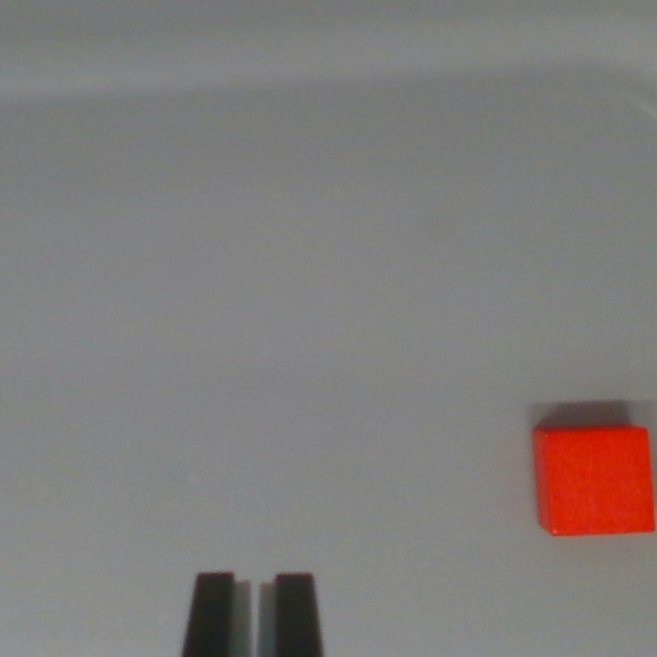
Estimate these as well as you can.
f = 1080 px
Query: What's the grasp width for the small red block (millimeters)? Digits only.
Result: 47
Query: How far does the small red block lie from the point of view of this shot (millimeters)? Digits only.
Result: 464
